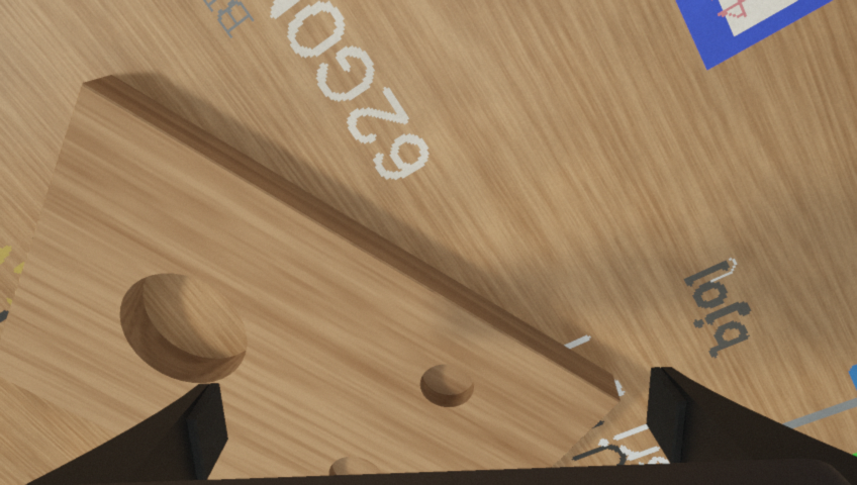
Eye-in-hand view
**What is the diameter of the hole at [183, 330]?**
roughly 1.6 inches

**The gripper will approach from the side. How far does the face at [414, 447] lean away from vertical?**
roughly 90°

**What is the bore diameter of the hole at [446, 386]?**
roughly 0.7 inches

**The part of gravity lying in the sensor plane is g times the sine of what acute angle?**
roughly 26°

